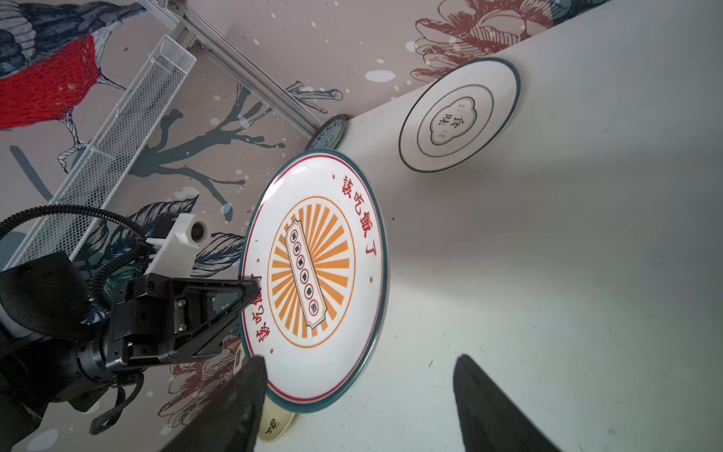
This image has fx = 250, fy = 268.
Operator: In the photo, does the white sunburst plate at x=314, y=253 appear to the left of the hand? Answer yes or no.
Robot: Yes
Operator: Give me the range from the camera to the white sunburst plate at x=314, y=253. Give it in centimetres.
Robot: About 20.0 cm
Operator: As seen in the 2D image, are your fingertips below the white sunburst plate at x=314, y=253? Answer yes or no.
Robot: Yes
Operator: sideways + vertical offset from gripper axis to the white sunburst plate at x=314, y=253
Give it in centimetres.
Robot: Left by 3.4 cm, down by 2.3 cm
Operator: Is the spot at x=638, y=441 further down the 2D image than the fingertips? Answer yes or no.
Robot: Yes
